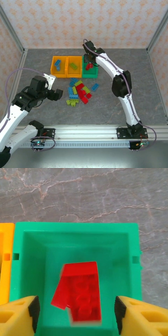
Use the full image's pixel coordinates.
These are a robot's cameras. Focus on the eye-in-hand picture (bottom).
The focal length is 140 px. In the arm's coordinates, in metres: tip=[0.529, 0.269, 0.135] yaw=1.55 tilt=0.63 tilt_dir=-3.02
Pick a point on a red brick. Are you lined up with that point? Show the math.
Red brick: pixel (80, 290)
Spot straight below the gripper: (82, 291)
Error right in the image ~ -0.002 m
Error up in the image ~ 0.000 m
Image right, in the arm's axes = (cos(yaw), sin(yaw)) = (cos(1.55), sin(1.55)) = (0.021, 1.000)
Image up, in the arm's axes = (-sin(yaw), cos(yaw)) = (-1.000, 0.021)
Move = error right * image right + error up * image up = -0.002 * (0.021, 1.000) + 0.000 * (-1.000, 0.021) = (0.000, -0.002) m
Goal = tip + move = (0.529, 0.269) + (0.000, -0.002) = (0.529, 0.267) m
Length of the move = sqrt(0.000**2 + (-0.002)**2) = 0.002 m
Lined up (within 0.02 m)? 0.002 < 0.02, so yes
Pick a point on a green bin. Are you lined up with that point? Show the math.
Green bin: pixel (19, 273)
Spot straight below the gripper: (82, 291)
Error right in the image ~ -0.056 m
Error up in the image ~ 0.020 m
Image right, in the arm's axes = (cos(yaw), sin(yaw)) = (cos(1.55), sin(1.55)) = (0.021, 1.000)
Image up, in the arm's axes = (-sin(yaw), cos(yaw)) = (-1.000, 0.021)
Move = error right * image right + error up * image up = -0.056 * (0.021, 1.000) + 0.020 * (-1.000, 0.021) = (-0.021, -0.056) m
Goal = tip + move = (0.529, 0.269) + (-0.021, -0.056) = (0.508, 0.213) m
Length of the move = sqrt((-0.021)**2 + (-0.056)**2) = 0.060 m
Lined up (within 0.02 m)? 0.060 >= 0.02, so no
